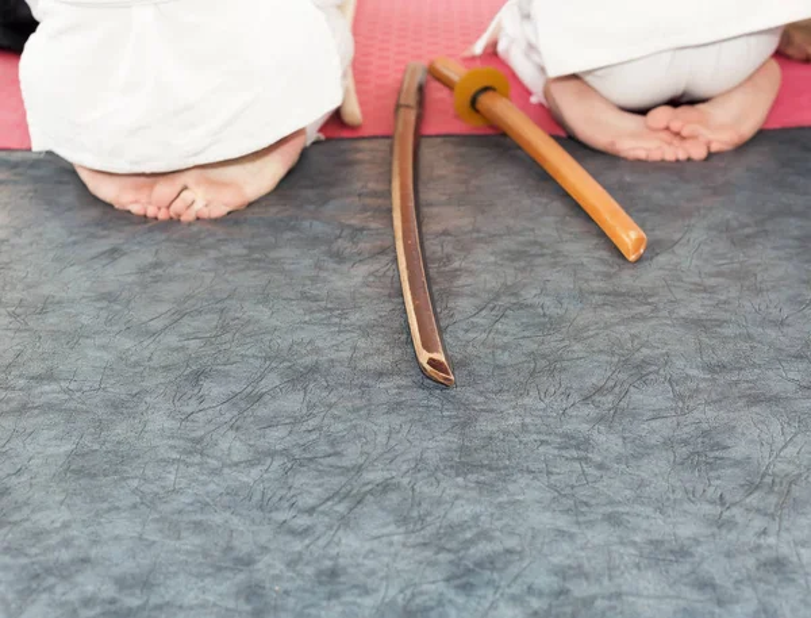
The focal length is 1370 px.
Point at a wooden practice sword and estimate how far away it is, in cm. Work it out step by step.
Pixel: (411, 231)
Edge pixels: (406, 69), (430, 377)
Size in the image = √((430 - 406)² + (377 - 69)²) = 309 px
Physical size ≈ 48.0 cm
Depth = focal length × physical size / size in the image = 1370 × 48.0 / 309 = 212.8 cm
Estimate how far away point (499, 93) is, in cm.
255.0
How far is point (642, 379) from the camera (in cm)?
190.9
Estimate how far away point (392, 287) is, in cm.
211.1
